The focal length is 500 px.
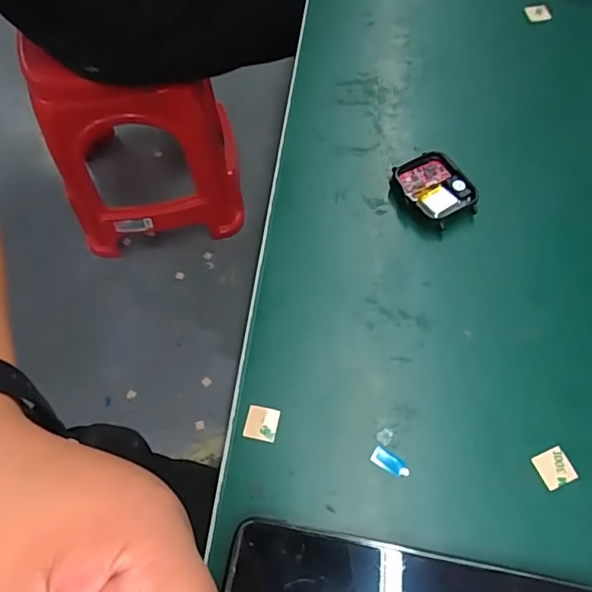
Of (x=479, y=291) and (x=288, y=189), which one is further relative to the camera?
(x=288, y=189)

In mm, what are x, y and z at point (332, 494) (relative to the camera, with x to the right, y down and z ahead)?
(16, 90, 228)

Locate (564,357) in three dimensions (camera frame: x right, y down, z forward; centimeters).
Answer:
(13.7, 3.1, 25.6)

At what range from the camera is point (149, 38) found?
0.672m

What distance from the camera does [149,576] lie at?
0.142 m

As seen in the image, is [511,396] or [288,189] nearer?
[511,396]

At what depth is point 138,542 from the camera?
147 millimetres

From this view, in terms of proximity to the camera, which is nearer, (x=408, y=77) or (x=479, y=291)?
(x=479, y=291)

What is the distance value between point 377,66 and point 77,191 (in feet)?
2.562

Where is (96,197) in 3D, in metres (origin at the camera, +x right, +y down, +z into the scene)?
(-0.382, -0.189, 0.962)

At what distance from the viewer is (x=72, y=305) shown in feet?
3.594

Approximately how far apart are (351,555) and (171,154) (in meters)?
1.122

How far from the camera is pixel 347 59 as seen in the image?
35.8 cm

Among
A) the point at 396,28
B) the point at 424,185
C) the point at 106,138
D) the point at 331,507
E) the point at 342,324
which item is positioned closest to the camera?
the point at 331,507

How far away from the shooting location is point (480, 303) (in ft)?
0.872

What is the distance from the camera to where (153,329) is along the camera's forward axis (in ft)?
3.526

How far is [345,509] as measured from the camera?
0.738 ft

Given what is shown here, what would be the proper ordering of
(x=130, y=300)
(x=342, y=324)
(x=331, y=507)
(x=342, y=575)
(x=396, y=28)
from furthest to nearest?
1. (x=130, y=300)
2. (x=396, y=28)
3. (x=342, y=324)
4. (x=331, y=507)
5. (x=342, y=575)

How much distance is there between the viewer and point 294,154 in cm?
31.1

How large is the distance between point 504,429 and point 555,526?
0.147 ft

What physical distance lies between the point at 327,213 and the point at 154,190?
3.419ft

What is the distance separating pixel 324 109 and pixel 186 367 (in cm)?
76.3

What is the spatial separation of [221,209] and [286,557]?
36.39 inches
